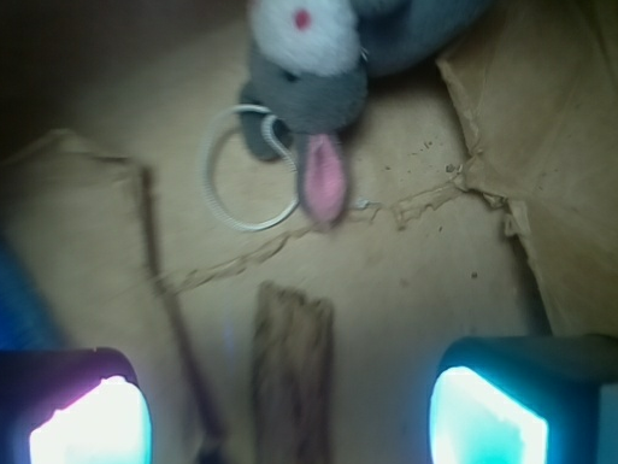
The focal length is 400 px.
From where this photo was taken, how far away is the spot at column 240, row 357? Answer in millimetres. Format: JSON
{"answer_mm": 122}
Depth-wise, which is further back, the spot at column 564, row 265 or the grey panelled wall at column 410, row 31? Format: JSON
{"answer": null}
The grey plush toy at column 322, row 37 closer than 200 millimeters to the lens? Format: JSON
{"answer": true}
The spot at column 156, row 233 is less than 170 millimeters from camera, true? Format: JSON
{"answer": true}
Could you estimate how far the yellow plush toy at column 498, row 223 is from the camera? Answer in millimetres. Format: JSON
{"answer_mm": null}
